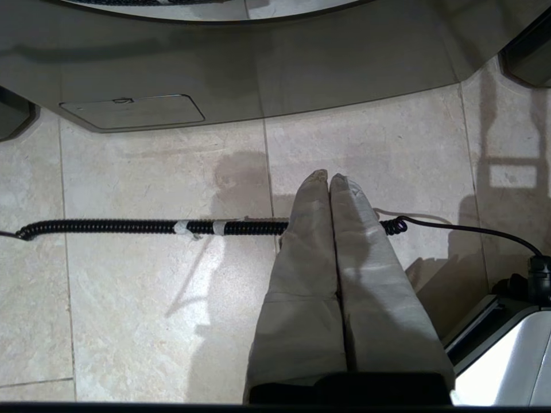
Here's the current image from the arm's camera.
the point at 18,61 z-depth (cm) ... 36.6
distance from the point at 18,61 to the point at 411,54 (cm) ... 41.6
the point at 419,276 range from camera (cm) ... 58.8
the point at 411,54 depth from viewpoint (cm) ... 44.7
